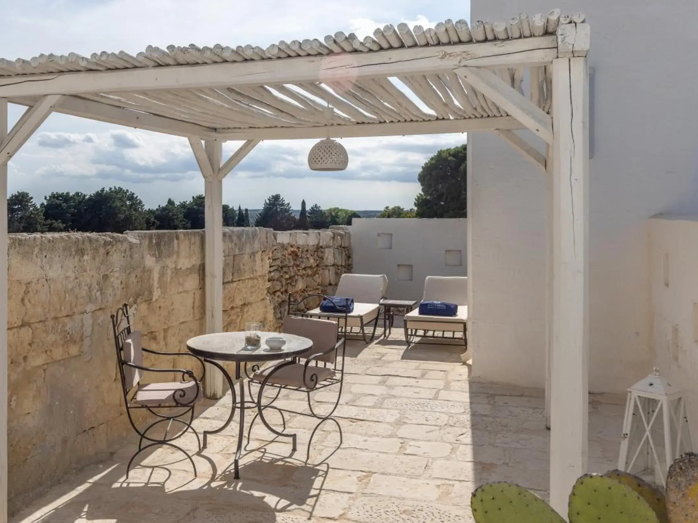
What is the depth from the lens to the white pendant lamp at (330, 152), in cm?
503.1
